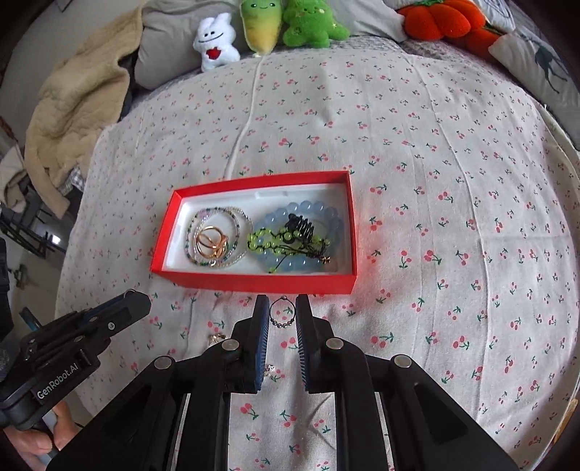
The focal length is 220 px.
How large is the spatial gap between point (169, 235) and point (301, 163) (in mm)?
188

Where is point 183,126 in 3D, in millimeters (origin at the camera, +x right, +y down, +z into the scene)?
(-212, -251, 391)

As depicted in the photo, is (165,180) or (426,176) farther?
(165,180)

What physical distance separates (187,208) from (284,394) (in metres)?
0.232

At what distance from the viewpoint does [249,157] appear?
306mm

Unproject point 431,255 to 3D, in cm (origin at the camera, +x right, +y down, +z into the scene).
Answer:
(15.4, 1.1, 19.8)

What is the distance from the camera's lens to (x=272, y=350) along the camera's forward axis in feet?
0.666

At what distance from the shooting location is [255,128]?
32.9 centimetres

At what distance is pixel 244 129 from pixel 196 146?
94mm

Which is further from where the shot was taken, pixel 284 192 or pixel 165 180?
pixel 165 180

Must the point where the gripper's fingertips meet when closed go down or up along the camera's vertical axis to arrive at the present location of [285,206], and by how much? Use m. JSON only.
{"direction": "up", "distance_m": 0.076}

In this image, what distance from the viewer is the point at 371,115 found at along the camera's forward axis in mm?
284

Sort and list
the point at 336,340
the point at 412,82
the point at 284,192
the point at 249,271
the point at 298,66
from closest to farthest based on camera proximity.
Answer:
the point at 336,340 → the point at 249,271 → the point at 284,192 → the point at 412,82 → the point at 298,66

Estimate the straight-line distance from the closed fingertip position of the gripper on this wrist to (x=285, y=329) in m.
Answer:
0.092

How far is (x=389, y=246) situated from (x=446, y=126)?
24.7cm

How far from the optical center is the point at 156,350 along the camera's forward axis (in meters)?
0.224

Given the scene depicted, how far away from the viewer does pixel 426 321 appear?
173 mm

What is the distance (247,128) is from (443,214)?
1.055 feet

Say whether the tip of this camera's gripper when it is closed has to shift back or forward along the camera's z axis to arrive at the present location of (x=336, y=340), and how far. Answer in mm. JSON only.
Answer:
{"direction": "back", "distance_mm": 48}

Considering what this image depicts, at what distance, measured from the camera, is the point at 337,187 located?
0.688 ft

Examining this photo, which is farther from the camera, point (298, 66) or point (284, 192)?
point (298, 66)

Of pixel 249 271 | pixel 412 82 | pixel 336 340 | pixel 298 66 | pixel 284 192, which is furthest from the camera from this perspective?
pixel 298 66

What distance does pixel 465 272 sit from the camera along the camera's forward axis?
0.582 ft

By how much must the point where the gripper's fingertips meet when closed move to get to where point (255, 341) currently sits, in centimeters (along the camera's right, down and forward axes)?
(-1.2, 0.1, -4.8)

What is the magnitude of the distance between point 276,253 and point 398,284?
0.122m

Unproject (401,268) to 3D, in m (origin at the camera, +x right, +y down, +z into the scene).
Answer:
(0.118, 0.024, 0.202)

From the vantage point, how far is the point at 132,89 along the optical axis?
0.622 metres
